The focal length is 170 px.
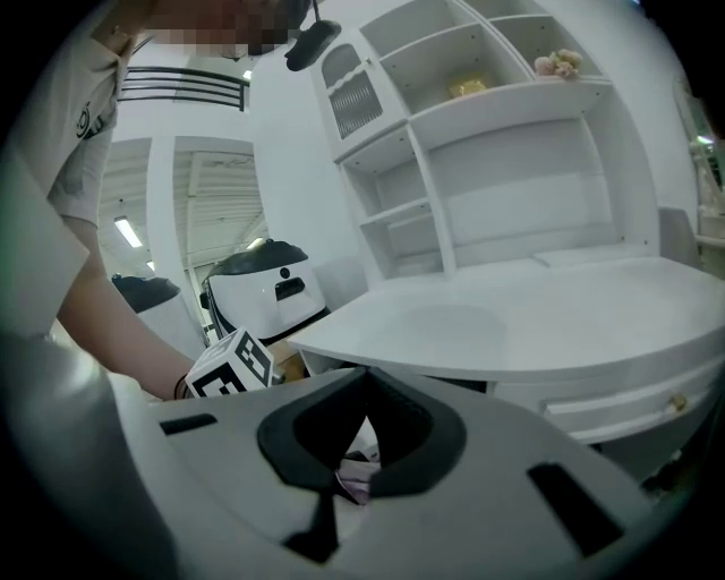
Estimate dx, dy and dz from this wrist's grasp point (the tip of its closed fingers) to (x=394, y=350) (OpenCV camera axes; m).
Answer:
(0.049, 0.038, 0.128)

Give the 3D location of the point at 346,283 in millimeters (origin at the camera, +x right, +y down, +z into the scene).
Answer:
(-105, -20, 929)

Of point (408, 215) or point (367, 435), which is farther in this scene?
point (408, 215)

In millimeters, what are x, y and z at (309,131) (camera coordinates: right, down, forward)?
(-318, -893, 756)

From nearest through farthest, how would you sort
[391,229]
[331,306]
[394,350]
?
[394,350]
[391,229]
[331,306]

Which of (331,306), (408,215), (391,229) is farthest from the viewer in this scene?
(331,306)

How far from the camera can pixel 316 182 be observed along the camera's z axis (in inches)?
33.13

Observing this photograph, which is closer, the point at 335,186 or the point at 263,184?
the point at 335,186

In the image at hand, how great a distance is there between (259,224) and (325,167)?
348.1 centimetres

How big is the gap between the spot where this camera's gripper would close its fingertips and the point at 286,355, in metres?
0.449

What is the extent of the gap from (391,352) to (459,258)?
56.9 centimetres

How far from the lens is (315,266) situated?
3.429 ft

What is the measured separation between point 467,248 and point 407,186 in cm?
34.7

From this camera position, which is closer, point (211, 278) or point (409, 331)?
point (409, 331)

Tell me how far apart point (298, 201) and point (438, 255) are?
2.917 ft

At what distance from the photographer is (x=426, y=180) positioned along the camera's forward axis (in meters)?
0.424

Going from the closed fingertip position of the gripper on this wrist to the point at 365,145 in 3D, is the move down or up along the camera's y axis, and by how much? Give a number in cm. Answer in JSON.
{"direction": "up", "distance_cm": 51.2}

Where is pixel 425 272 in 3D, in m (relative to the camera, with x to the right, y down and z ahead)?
(0.247, -0.061, 0.680)

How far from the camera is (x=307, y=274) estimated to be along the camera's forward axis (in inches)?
32.35

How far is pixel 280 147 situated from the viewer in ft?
3.056

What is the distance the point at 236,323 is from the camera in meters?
0.634

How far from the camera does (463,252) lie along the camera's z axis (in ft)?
2.023

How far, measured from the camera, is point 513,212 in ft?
1.523

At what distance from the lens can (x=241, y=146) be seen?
3.679 feet

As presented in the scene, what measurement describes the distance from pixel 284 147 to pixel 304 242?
0.694 metres

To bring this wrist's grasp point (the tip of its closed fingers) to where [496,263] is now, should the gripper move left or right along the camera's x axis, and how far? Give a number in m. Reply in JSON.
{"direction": "right", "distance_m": 0.492}

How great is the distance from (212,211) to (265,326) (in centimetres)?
299.6
